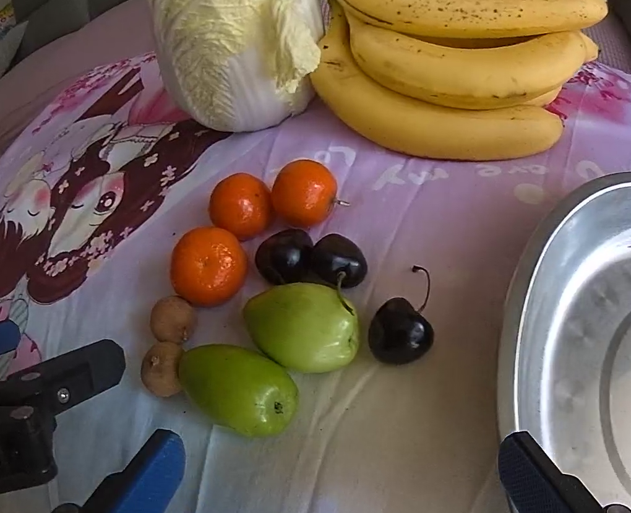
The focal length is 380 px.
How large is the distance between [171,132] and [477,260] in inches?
10.54

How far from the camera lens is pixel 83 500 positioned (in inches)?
5.85

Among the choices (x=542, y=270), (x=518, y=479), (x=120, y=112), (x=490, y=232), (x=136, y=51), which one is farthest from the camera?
(x=136, y=51)

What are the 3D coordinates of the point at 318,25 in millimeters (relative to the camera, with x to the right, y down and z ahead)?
(0, -152, 216)

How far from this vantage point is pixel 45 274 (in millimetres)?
255

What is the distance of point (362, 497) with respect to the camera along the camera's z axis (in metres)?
0.129

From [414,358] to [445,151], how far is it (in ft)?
0.434

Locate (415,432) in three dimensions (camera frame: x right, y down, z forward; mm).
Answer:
(41, 72, 141)

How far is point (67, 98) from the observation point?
0.453 m

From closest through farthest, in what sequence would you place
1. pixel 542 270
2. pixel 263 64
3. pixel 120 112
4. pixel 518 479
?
pixel 518 479 → pixel 542 270 → pixel 263 64 → pixel 120 112

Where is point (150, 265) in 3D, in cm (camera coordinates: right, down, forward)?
(-10.4, 0.3, 22.4)

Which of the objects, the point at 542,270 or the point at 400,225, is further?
the point at 400,225

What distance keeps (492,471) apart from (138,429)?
0.563ft

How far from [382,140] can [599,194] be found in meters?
0.130

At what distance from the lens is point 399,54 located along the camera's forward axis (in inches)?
7.59

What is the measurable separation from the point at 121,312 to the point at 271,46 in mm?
179

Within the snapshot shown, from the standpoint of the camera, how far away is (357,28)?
0.205 meters

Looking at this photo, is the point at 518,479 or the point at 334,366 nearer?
the point at 518,479

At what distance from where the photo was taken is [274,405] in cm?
14.4

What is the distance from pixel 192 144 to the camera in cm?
28.4

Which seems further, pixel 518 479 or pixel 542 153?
pixel 542 153

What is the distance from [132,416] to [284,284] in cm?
10.9

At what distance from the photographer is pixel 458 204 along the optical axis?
7.83 inches
